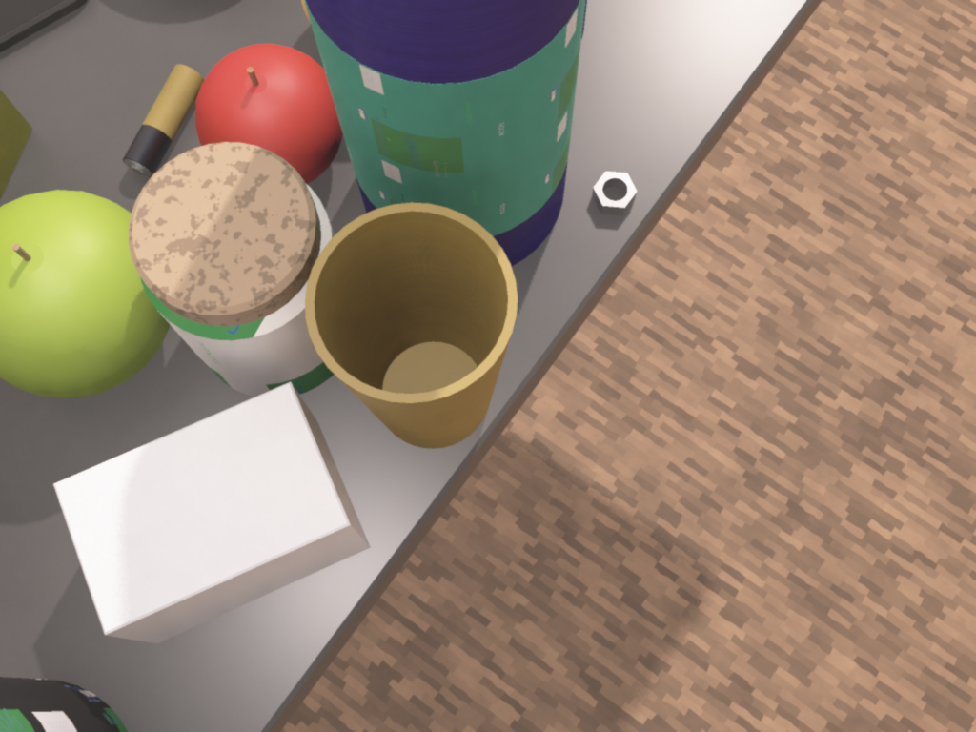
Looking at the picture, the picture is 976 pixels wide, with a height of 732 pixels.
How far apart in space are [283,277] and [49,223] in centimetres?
10.3

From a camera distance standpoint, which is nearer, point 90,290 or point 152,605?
point 152,605

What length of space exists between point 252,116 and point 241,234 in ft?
0.283

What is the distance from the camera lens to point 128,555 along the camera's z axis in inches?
14.98

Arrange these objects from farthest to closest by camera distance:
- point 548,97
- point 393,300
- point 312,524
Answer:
point 393,300 → point 312,524 → point 548,97

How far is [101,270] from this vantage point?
15.85 inches

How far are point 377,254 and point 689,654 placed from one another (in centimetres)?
91.4

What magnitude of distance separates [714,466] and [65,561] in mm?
910

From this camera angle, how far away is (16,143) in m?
0.486

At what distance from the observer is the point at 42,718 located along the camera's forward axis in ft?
1.148

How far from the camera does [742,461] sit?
1.247 meters

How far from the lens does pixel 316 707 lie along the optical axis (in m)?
1.179

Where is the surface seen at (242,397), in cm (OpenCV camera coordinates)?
(-10.1, 1.3, 45.8)

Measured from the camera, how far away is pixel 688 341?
1.289 m

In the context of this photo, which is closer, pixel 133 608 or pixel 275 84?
pixel 133 608

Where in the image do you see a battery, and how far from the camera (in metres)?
(163,120), 0.481 metres

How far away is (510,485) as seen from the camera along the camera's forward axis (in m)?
1.244

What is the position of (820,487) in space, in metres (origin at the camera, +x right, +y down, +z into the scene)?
(0.369, 0.135, 1.237)

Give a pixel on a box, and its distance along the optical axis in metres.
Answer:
(210, 518), 0.384 metres
